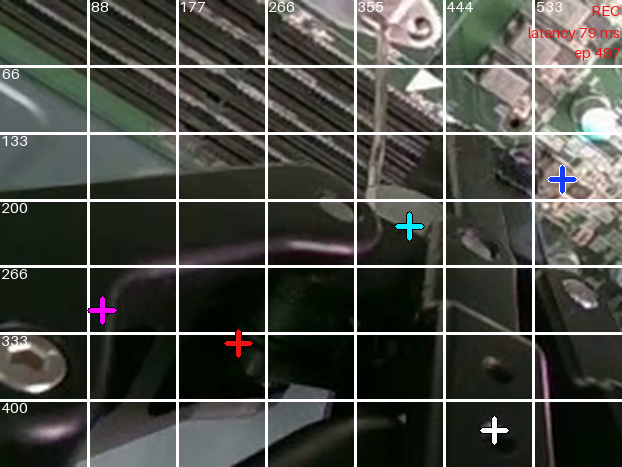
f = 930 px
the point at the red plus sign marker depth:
10.6 cm
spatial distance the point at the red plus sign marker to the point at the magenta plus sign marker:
2.9 cm
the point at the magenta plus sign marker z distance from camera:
8.0 cm
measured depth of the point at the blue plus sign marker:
22.2 cm
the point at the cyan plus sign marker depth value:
12.4 cm
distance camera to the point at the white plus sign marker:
8.3 cm
